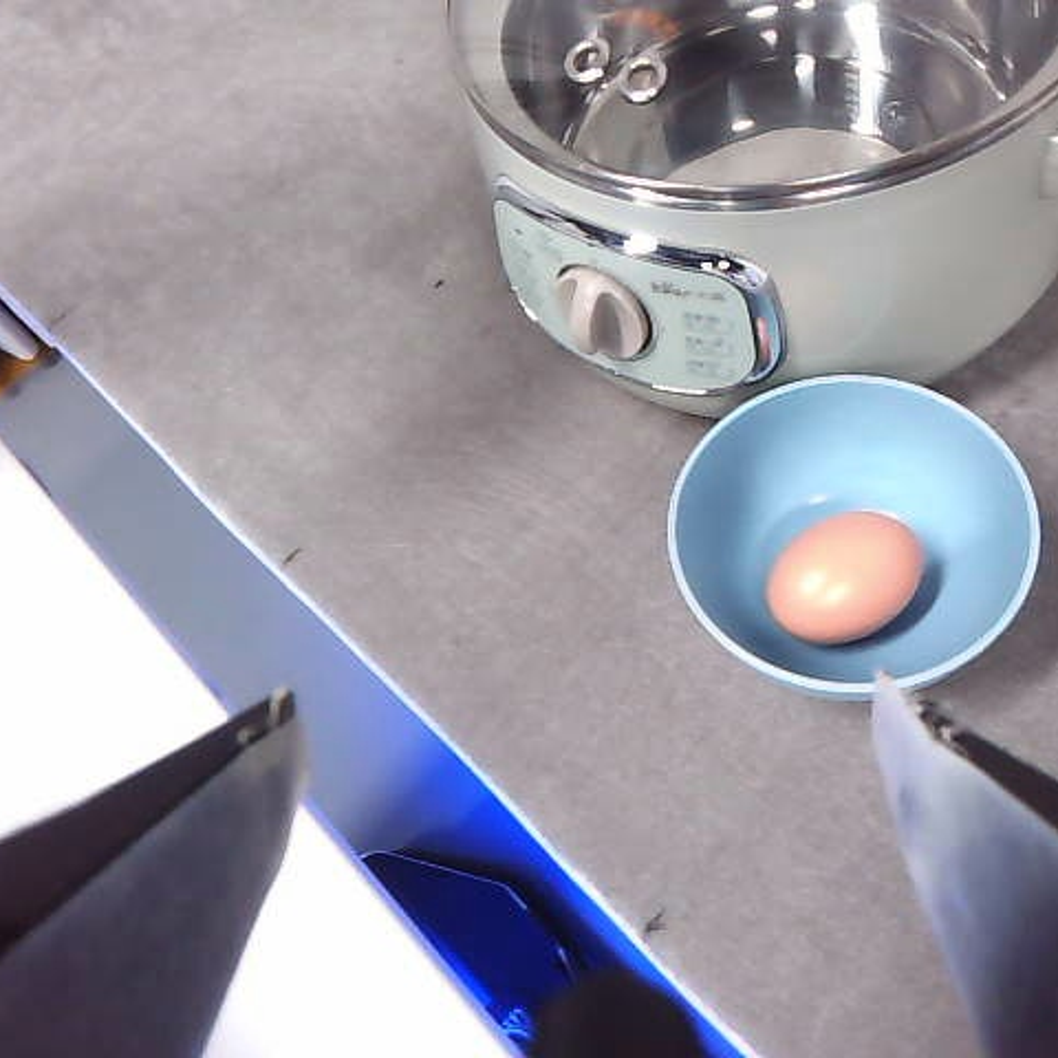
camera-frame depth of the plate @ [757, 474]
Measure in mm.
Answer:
373 mm.
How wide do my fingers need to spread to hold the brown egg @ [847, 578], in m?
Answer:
0.057 m.
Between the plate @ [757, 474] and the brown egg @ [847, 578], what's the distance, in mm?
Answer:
57 mm.
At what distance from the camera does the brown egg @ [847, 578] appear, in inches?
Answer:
13.3 in.
